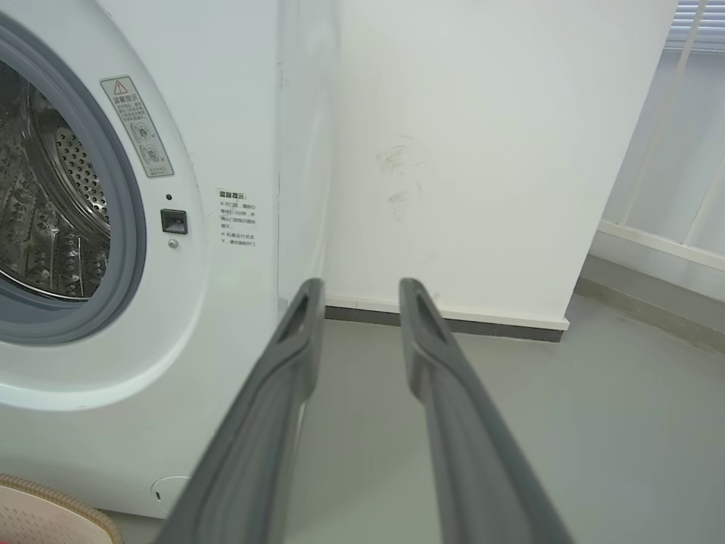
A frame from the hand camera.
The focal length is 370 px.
the surface at (75, 235) depth value (centimeters): 69
camera-to-surface at (712, 273) distance (centimeters): 133
nearer the camera, the surface at (266, 62) or the surface at (649, 449): surface at (266, 62)
nearer to lens (the surface at (202, 230) / the surface at (490, 356)): surface at (202, 230)
straight-line distance the surface at (490, 356) to the surface at (649, 449) (centimeters): 38
the surface at (293, 41) distance to camera (centimeters): 29
